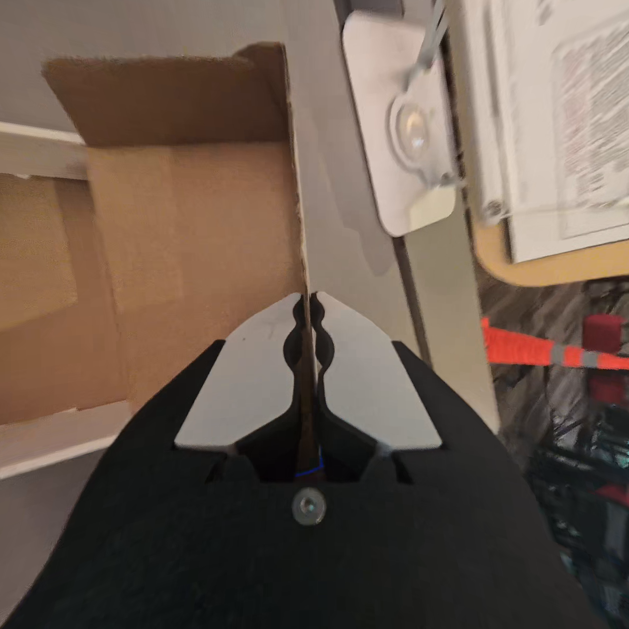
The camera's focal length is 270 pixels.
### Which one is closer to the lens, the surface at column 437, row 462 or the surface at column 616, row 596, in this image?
surface at column 437, row 462

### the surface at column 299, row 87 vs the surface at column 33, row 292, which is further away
surface at column 299, row 87

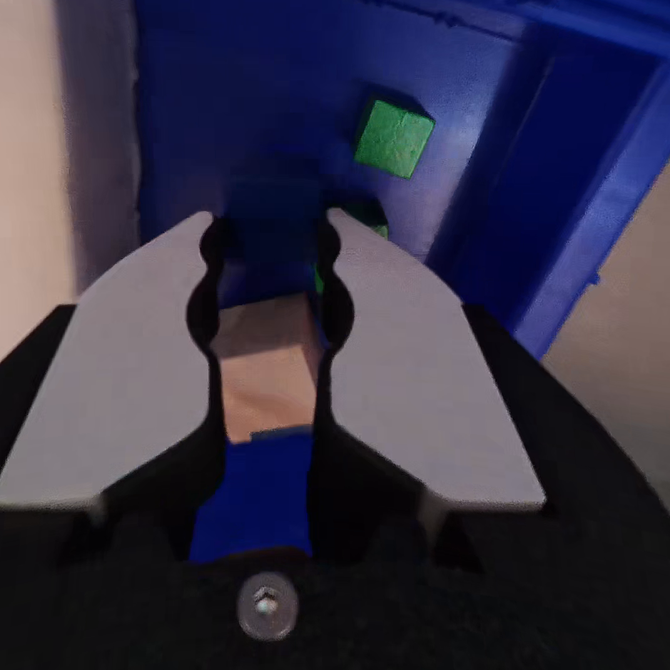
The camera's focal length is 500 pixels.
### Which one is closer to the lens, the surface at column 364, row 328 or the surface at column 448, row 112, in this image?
surface at column 364, row 328

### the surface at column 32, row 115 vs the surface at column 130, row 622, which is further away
surface at column 32, row 115

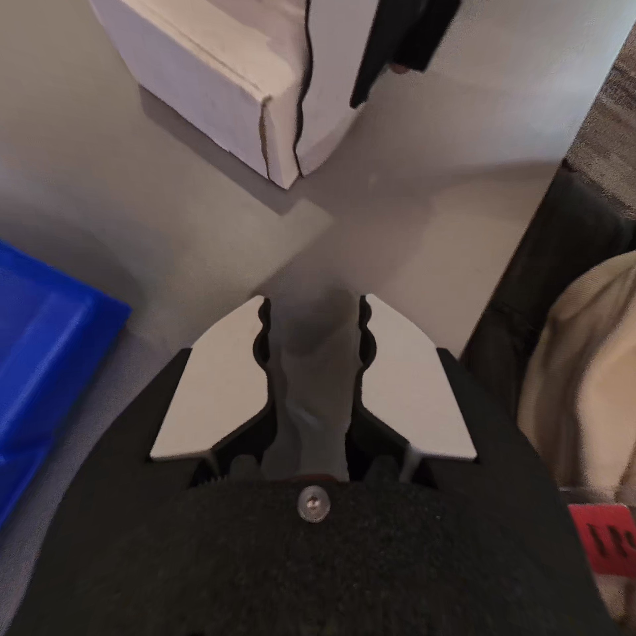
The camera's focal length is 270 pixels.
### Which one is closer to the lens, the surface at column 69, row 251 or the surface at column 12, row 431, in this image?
surface at column 12, row 431

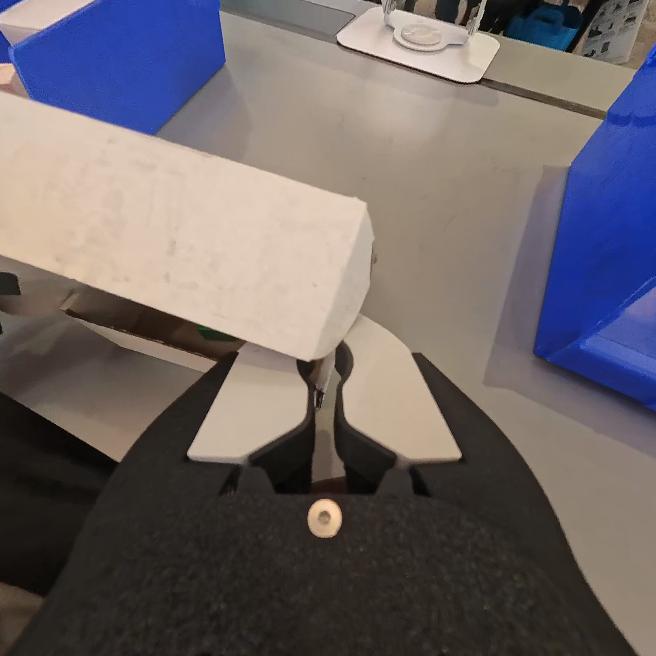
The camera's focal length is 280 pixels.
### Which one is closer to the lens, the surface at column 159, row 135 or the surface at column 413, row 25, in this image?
surface at column 159, row 135

